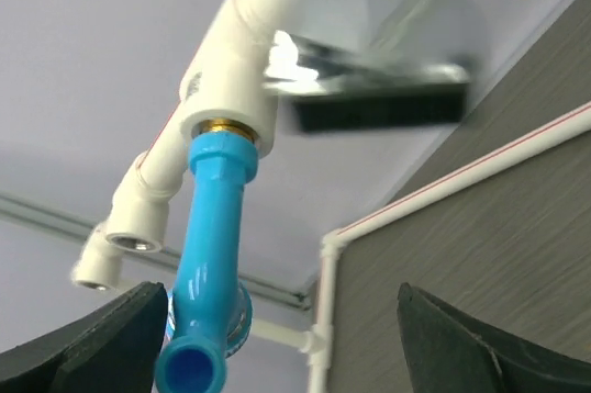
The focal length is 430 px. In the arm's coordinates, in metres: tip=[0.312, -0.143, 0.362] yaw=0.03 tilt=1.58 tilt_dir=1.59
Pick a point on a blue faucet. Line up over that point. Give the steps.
Blue faucet: pixel (207, 291)
Going straight down, the gripper lands at: (282, 291)
Gap right in the picture ≈ -0.007 m
Gap up in the picture ≈ -0.005 m
Picture right, in the arm's axes = (cos(yaw), sin(yaw)) = (cos(0.03), sin(0.03)) = (1.000, 0.030)
Picture up, in the arm's axes = (-sin(yaw), cos(yaw)) = (-0.030, 1.000)
Move = gap right * picture right + gap up * picture up = -0.007 * (1.000, 0.030) + (-0.005) * (-0.030, 1.000) = (-0.007, -0.005) m
New position = tip + move = (0.312, -0.143) + (-0.007, -0.005) = (0.305, -0.148) m
Distance to move = sqrt((-0.007)^2 + (-0.005)^2) = 0.009 m
Lined up to begin with (within 0.02 m)? 0.009 < 0.02, so yes
